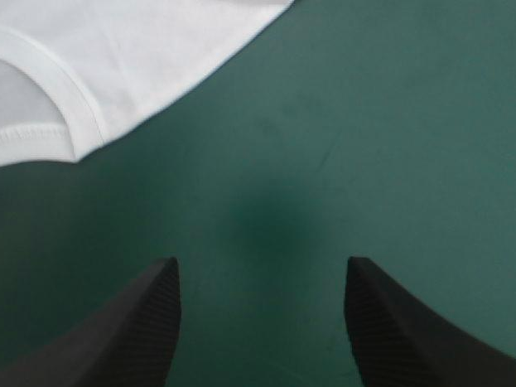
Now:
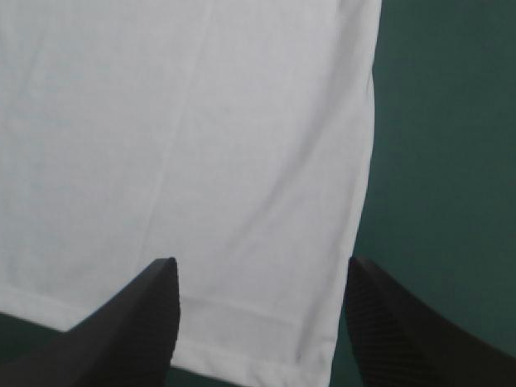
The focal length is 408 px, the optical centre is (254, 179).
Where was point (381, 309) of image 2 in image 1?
on the gripper
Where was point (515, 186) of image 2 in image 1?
[473, 173]
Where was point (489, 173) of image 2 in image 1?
[447, 161]
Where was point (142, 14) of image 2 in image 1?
out of view
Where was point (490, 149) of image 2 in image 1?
[448, 136]
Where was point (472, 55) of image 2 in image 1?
[427, 39]
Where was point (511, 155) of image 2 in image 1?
[468, 141]
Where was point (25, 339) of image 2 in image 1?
out of view
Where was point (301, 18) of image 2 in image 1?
out of view
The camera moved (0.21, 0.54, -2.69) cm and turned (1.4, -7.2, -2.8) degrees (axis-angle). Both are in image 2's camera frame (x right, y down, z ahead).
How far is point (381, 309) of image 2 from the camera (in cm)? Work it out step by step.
Match in image 1: it moves with the camera, so can't triangulate
Depth by eye ≈ 9.2 cm
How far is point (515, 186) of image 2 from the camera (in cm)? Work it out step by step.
Match in image 1: (473, 173)
Lens distortion: small
With the camera's turn undone = (473, 173) rotated by (-1.4, 7.2, 2.8) degrees = (544, 196)
Parallax in x = 544 - 515 = 29 px
Pixels from centre = 544 - 254 = 290 px
Depth = (focal length · move right - pixels from centre · move ahead) / parallax = (408 · 0.21 - 290 · (-2.69)) / 29 = (85.68 - (-780.1)) / 29 = 865.78 / 29 = 29.9 cm
